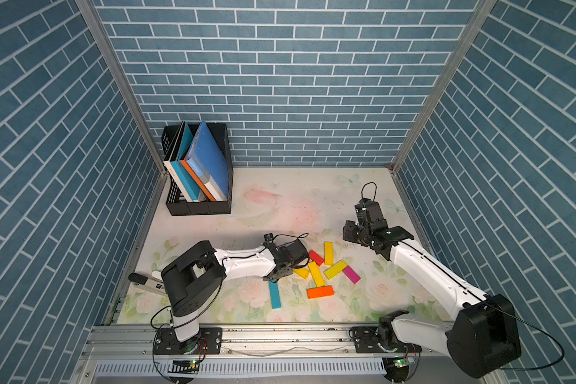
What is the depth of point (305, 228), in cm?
102.5
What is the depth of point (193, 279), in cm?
49.1
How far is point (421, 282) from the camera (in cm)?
51.7
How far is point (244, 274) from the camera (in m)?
0.565
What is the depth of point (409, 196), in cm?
118.1
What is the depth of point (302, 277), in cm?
88.2
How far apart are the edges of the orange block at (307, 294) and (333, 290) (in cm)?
9.5
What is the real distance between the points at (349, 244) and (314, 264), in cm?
17.3
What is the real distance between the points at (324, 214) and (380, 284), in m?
0.340
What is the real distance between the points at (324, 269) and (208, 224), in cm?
50.0
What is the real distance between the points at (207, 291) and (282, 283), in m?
0.454
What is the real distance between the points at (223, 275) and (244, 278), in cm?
44.7
